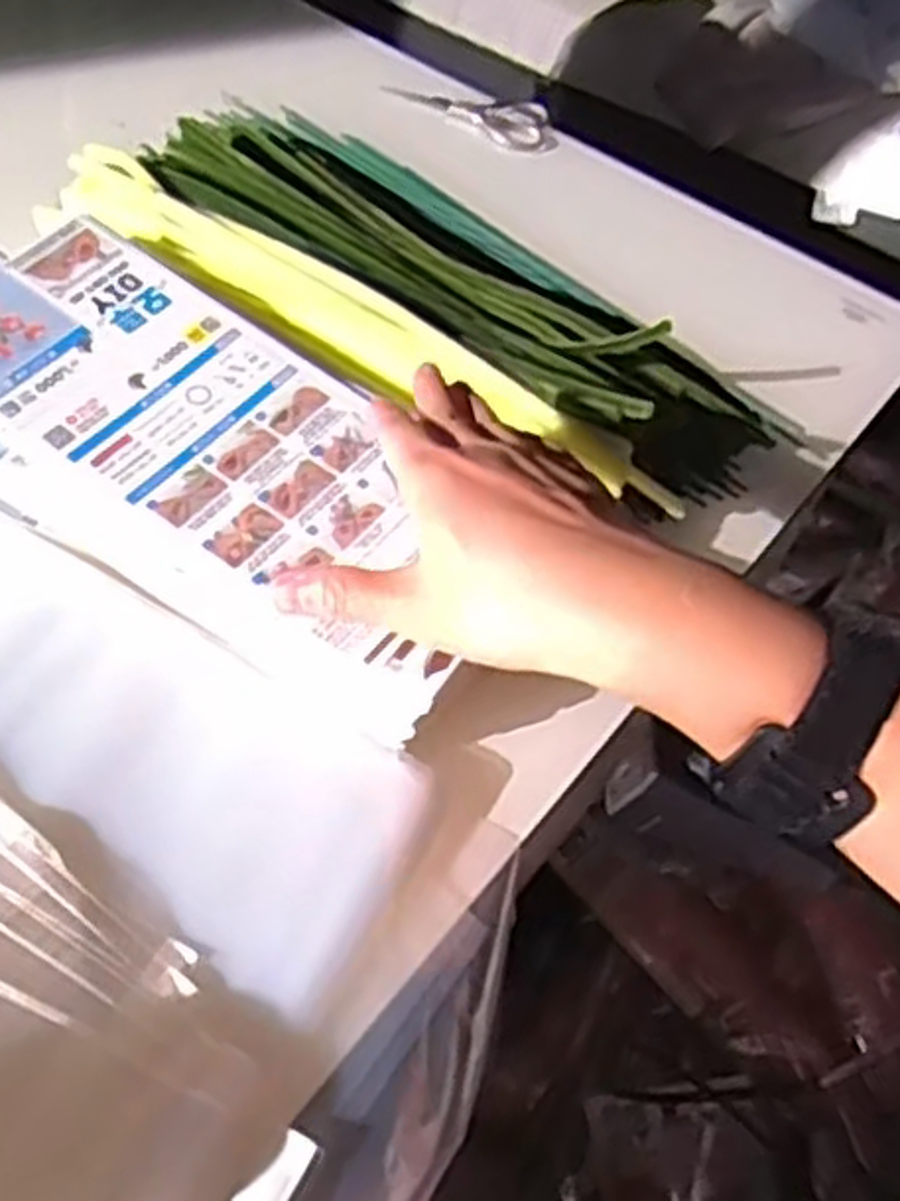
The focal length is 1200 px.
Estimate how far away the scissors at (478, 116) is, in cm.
74.6
